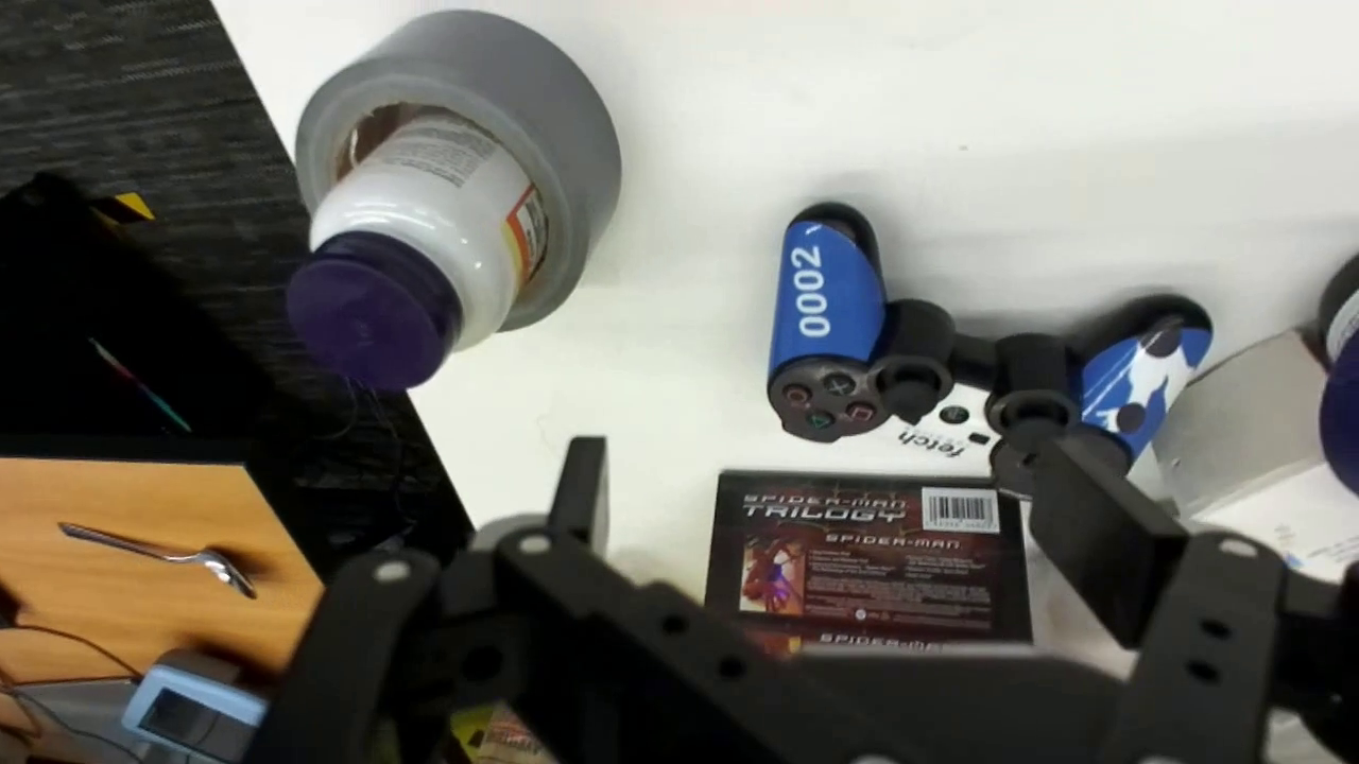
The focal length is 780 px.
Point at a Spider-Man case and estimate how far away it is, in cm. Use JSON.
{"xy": [861, 560], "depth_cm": 34.6}
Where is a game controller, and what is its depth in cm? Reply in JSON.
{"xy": [875, 362], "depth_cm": 27.0}
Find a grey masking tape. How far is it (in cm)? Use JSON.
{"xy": [464, 62], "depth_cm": 24.3}
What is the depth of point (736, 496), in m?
0.380
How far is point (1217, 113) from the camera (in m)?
0.242
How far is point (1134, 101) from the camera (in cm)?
24.5
